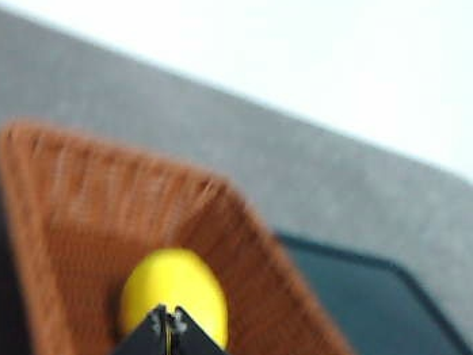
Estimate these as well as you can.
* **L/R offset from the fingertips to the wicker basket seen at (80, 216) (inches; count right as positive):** -2.4
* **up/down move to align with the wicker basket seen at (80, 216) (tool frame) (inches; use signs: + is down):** 3.4
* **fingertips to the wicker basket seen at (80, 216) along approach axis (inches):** 11.0
